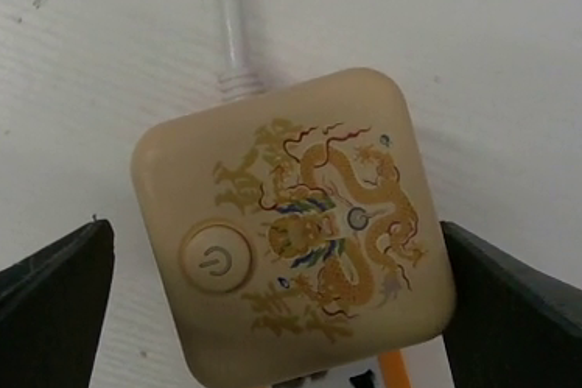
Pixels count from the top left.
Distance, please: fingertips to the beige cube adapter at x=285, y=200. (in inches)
1.3
